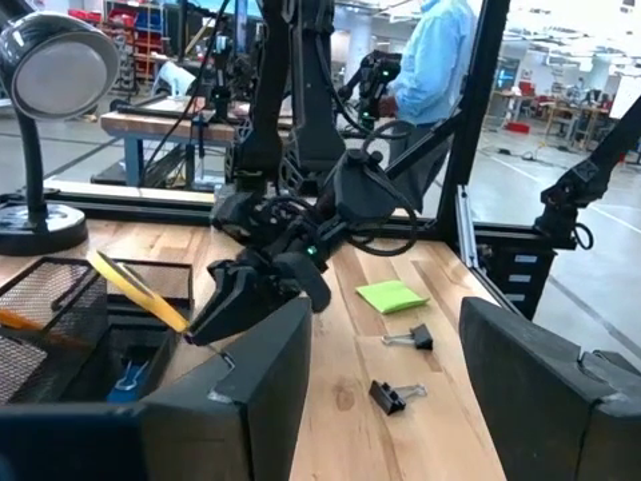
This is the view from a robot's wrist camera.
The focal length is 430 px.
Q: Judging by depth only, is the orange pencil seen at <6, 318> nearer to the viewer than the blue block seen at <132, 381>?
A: yes
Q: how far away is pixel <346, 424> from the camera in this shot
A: About 38.0 cm from the camera.
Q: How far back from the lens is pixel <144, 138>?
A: Approximately 177.3 cm.
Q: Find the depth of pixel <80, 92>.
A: I'd say 55.0 cm.
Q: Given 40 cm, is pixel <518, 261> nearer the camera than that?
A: no
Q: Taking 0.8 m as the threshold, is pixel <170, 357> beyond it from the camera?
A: no
